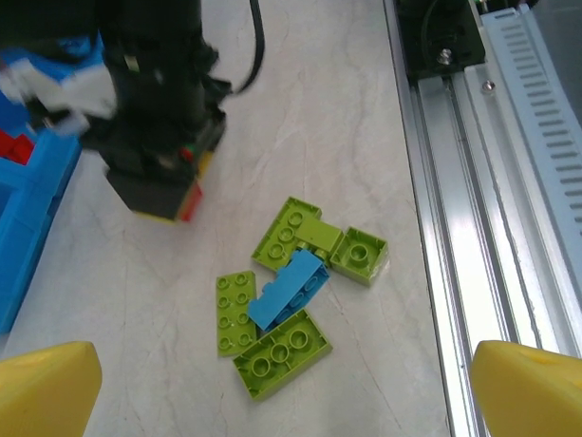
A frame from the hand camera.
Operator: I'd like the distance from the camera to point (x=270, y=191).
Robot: Around 34.7 centimetres.
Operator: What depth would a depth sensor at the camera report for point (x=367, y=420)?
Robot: Close to 24.1 centimetres.
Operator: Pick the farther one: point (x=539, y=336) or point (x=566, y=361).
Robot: It would be point (x=539, y=336).
